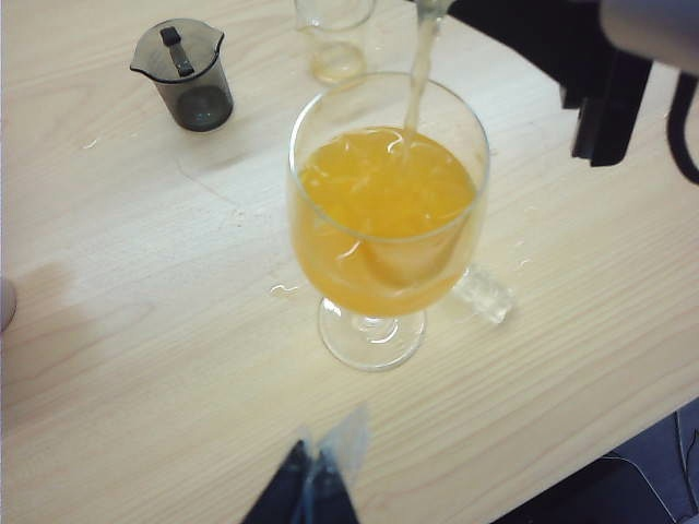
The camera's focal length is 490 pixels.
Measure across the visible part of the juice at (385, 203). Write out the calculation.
Actual size: about 7.5 cm
Edge pixels: (385, 127), (385, 316)
Apparent size = 316 - 127 = 189 px
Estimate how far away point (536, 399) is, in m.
0.32
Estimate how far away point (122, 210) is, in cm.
37.2
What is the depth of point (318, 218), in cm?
16.3
